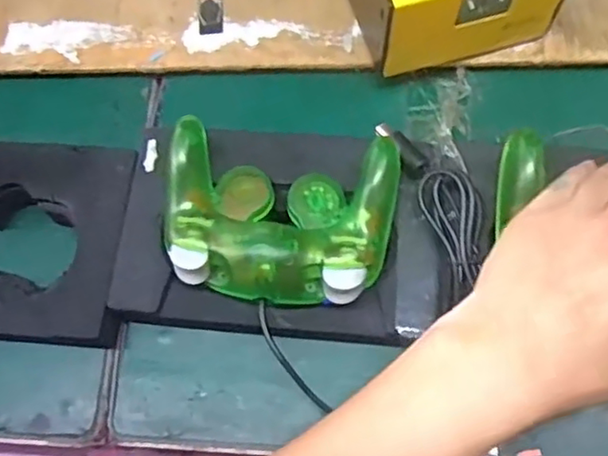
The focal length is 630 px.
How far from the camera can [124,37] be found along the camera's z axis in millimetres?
477

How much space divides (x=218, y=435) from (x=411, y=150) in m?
0.21

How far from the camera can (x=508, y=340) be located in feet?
0.95

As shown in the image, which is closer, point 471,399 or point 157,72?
point 471,399

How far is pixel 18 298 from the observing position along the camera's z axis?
391 mm

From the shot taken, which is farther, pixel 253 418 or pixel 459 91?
pixel 459 91

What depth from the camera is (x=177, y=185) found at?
37.1 centimetres

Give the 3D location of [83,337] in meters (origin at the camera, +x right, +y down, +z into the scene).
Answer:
(-0.128, 0.063, 0.363)

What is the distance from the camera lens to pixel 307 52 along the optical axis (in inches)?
18.30

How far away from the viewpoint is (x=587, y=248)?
30.8cm

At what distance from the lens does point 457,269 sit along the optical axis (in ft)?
1.21

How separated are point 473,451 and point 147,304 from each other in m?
0.20

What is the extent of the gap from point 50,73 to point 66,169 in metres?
0.10

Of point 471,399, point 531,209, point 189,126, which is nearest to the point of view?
point 471,399

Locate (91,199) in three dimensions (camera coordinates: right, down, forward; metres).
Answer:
(-0.137, -0.019, 0.405)

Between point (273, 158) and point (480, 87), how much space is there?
0.17 meters

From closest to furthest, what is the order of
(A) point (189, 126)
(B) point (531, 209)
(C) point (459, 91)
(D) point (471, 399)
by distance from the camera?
(D) point (471, 399), (B) point (531, 209), (A) point (189, 126), (C) point (459, 91)

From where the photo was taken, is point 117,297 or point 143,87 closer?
point 117,297

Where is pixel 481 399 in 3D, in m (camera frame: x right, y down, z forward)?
(0.076, 0.074, 0.281)

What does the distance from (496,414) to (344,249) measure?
124 mm

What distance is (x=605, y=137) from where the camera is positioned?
0.45 metres

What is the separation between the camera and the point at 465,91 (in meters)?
0.46

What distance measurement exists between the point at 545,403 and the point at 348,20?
1.008 feet
